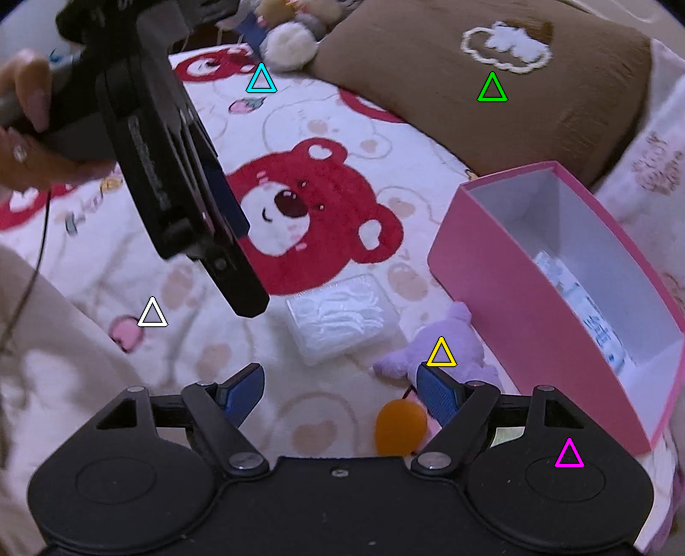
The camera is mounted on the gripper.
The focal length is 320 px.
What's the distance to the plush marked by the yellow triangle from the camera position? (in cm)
about 22.9 cm
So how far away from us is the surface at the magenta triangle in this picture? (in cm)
about 5.2 cm
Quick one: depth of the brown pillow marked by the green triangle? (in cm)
about 32.0 cm
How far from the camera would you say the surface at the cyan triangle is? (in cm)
about 52.3 cm
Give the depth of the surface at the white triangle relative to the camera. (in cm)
about 24.8 cm
